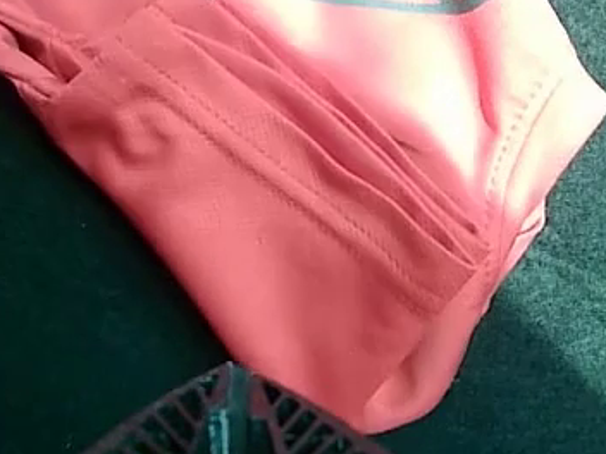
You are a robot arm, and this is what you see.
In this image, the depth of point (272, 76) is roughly 21.8 cm.
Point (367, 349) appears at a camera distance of 23.4 cm.
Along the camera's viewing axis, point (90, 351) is 24.4 cm out.
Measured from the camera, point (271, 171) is 22.1 cm away.
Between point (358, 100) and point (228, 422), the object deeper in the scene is point (358, 100).
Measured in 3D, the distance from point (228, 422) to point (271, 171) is 11.1 cm.
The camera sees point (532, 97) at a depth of 23.2 cm.
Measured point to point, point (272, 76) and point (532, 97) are 7.7 cm apart.
